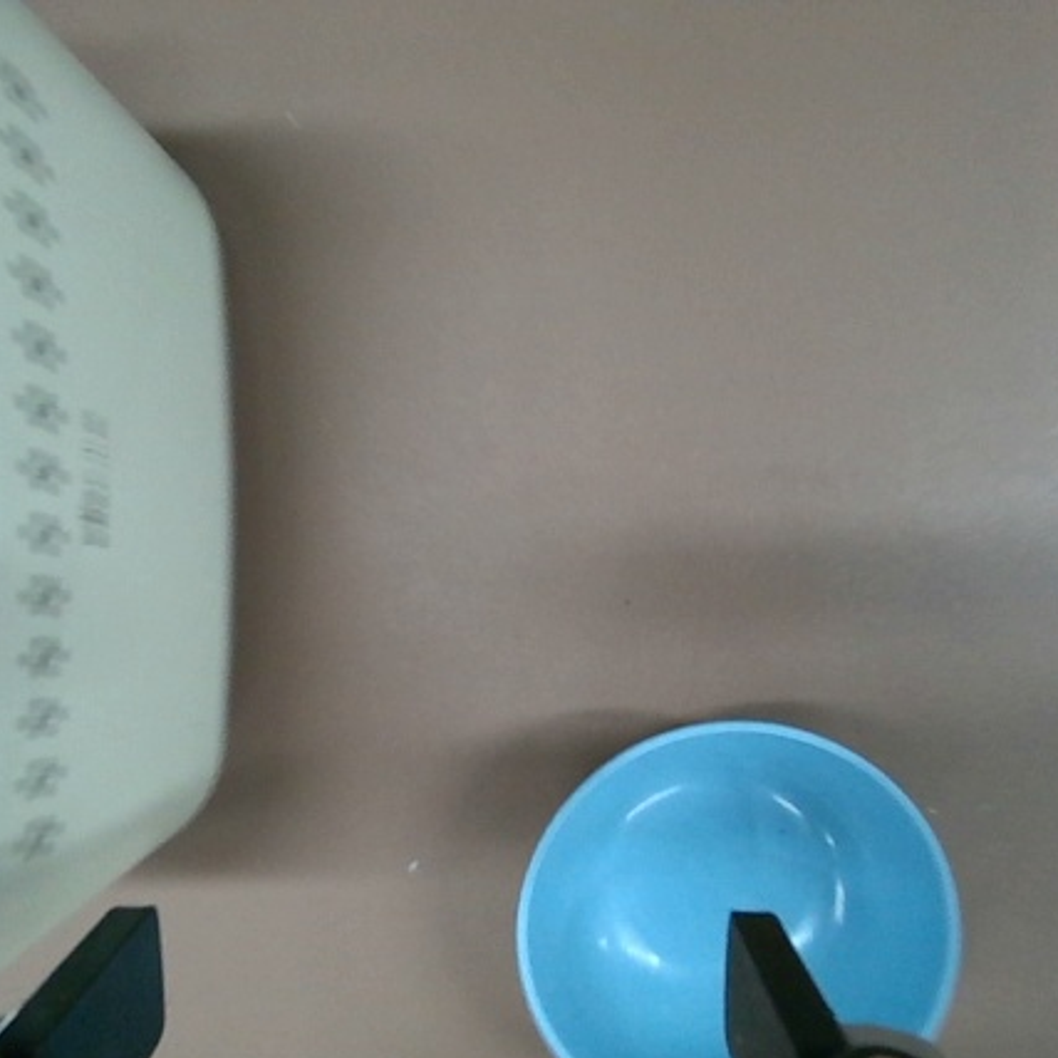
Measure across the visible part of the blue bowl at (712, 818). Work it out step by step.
True span: about 13.3 cm
Edges: (534, 1018), (923, 821)
Span in pixels = sqrt((923 - 534)^2 + (1018 - 821)^2) = 436 px
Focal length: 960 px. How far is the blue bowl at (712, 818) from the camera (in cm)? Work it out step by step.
Distance from the camera = focal length * true span / span in pixels = 960 * 13.3 / 436 = 29.3 cm
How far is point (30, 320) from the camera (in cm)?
19.2
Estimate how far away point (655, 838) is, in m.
0.33
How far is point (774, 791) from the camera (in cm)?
32.0
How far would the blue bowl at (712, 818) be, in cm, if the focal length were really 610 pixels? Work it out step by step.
Distance from the camera = focal length * true span / span in pixels = 610 * 13.3 / 436 = 18.6 cm
